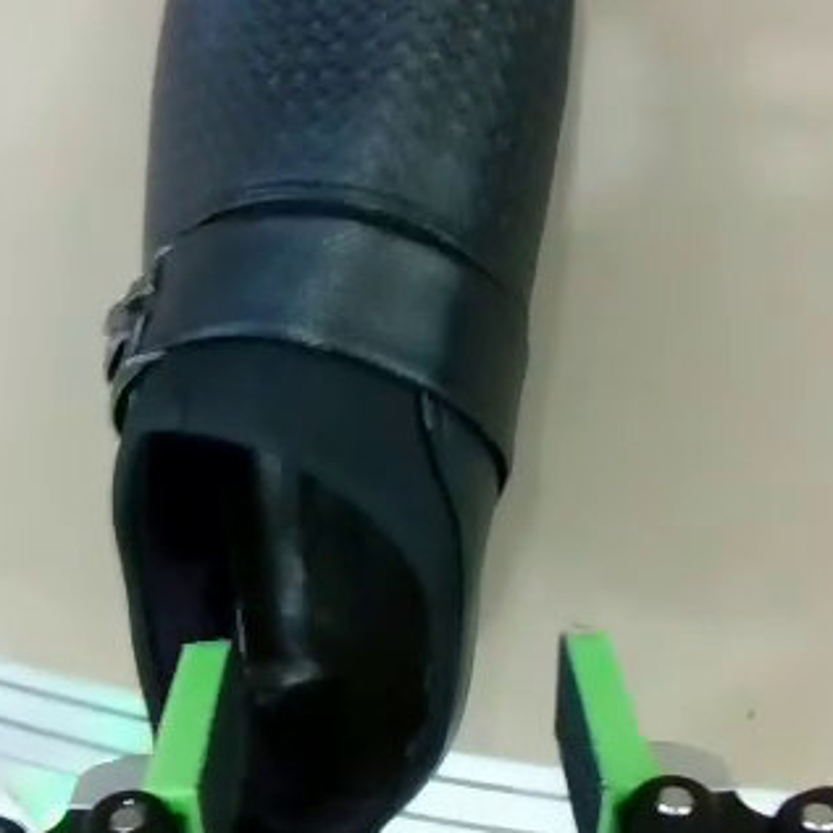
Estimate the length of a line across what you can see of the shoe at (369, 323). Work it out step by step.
True size ≈ 6.9 cm
Edges: (132, 289), (527, 346)
Size in the image = sqrt((527 - 132)^2 + (346 - 289)^2) = 399 px
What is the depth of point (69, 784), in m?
0.525
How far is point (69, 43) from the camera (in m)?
0.223
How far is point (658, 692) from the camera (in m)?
0.256
